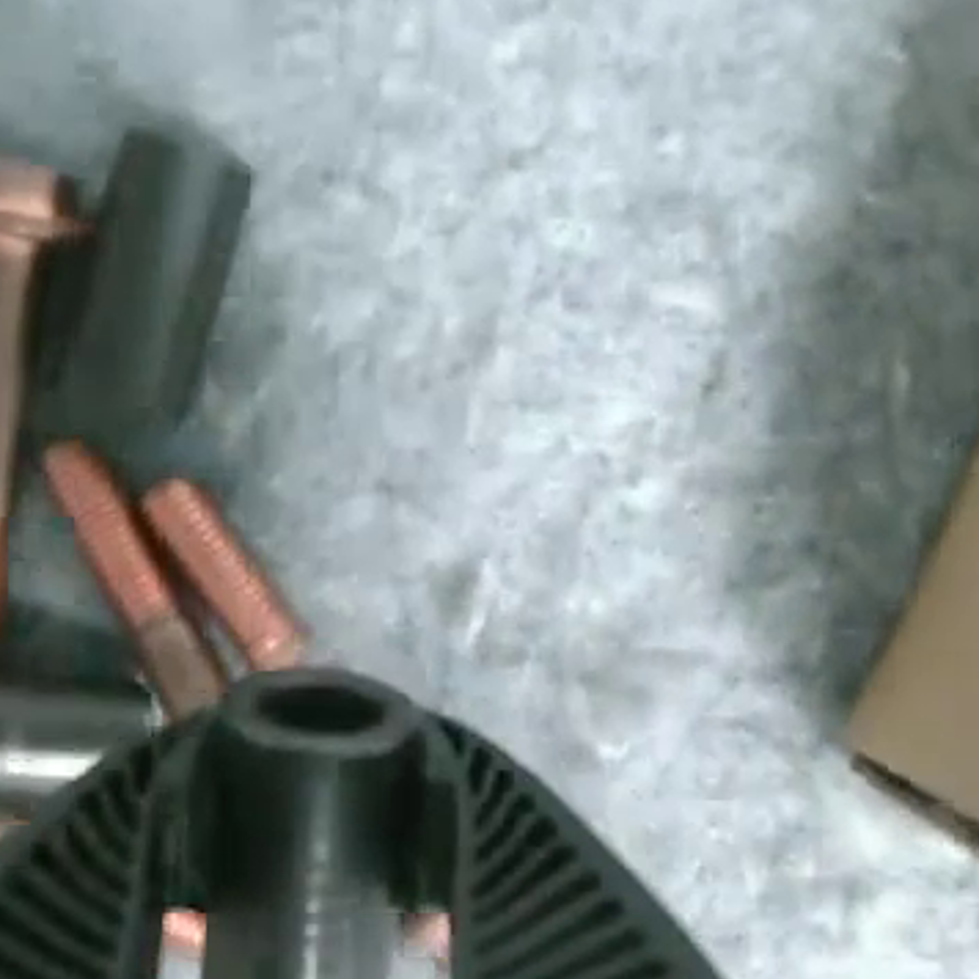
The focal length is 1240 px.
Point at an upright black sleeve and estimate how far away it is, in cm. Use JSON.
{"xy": [298, 889], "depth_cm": 11.5}
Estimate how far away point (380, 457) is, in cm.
16.4
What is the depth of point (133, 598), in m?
0.159
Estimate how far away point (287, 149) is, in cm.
16.3
